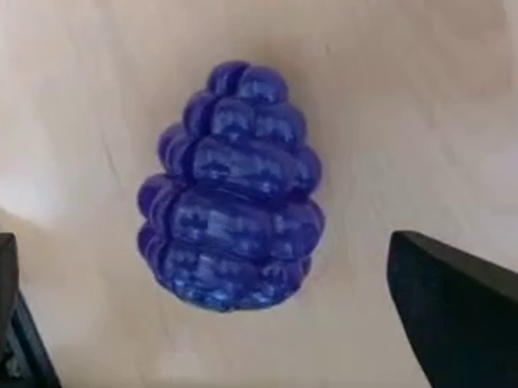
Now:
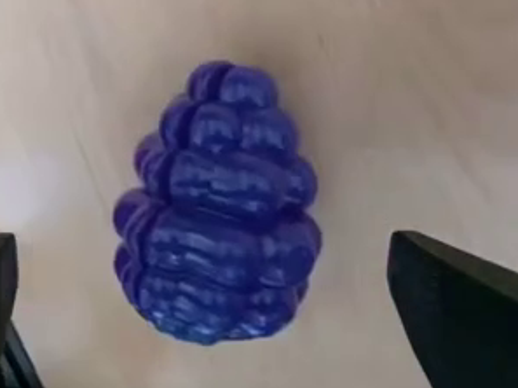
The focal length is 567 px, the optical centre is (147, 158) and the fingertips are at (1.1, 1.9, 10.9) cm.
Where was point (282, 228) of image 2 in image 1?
[291, 208]
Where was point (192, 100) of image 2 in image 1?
[212, 95]
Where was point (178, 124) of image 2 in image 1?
[200, 116]
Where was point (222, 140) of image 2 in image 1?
[238, 130]
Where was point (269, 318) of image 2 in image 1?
[278, 288]
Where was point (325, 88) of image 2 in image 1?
[329, 88]
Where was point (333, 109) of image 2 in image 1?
[336, 107]
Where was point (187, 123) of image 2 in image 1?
[208, 114]
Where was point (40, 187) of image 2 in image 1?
[62, 178]
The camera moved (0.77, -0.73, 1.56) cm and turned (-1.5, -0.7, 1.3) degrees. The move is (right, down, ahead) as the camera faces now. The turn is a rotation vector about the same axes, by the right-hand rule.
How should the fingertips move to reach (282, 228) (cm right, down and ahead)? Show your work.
Match in image 1: (291, 208)
Lens distortion: small
With the camera's turn undone = (291, 208) rotated by (1.5, 0.7, -1.3) degrees = (299, 190)
Shift in y = 190 - 228 = -38 px
Pixels from centre = 190 - 158 = 32 px
Depth = (focal length * move down - pixels from centre * move ahead) / shift = (567 * (-0.73) - 32 * 1.56) / (-38) = (-413.91 - 49.92) / (-38) = -463.83 / (-38) = 12.2 cm
Right of the camera = (x - centre x) * depth / focal length = (282 - 147) * 12.2 / 567 = 2.9 cm
Down from the camera = (y - centre y) * depth / focal length = (228 - 158) * 12.2 / 567 = 1.5 cm
Offset = (right, down, depth) - fingertips = (2.9, 1.5, 12.2) - (1.1, 1.9, 10.9) = (1.8, -0.4, 1.3) cm
Between the fingers? maybe
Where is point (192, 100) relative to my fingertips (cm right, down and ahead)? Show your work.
Match in image 1: (212, 95)
Lens distortion: small
With the camera's turn undone = (212, 95) rotated by (1.5, 0.7, -1.3) degrees = (218, 78)
Shift in x = 218 - 192 = 26 px
Pixels from centre = 218 - 147 = 71 px
Depth = (focal length * move right - pixels from centre * move ahead) / shift = (567 * 0.77 - 71 * 1.56) / 26 = (436.59 - 110.76) / 26 = 325.83 / 26 = 12.5 cm
Right of the camera = (x - centre x) * depth / focal length = (192 - 147) * 12.5 / 567 = 1.0 cm
Down from the camera = (y - centre y) * depth / focal length = (100 - 158) * 12.5 / 567 = -1.3 cm
Offset = (right, down, depth) - fingertips = (1.0, -1.3, 12.5) - (1.1, 1.9, 10.9) = (-0.1, -3.2, 1.6) cm
Between the fingers? no
